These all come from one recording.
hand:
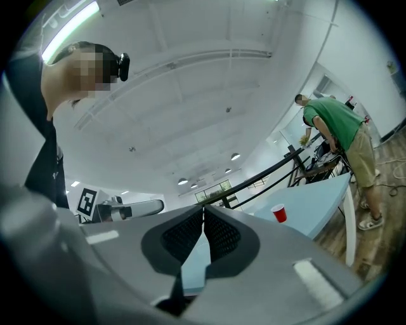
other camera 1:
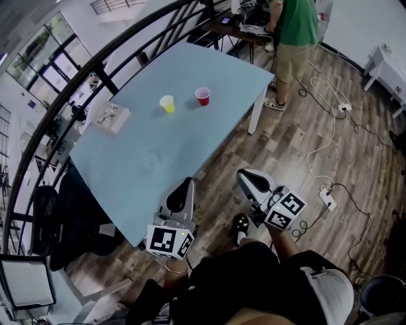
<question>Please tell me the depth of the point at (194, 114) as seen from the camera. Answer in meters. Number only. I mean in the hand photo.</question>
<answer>3.15</answer>
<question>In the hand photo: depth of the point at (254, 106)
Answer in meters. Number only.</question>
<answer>3.52</answer>
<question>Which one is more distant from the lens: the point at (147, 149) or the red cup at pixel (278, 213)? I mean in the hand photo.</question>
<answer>point at (147, 149)</answer>
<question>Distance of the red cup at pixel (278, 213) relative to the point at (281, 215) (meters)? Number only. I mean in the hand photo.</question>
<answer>0.02</answer>
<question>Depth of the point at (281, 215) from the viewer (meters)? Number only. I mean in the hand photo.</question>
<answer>0.37</answer>
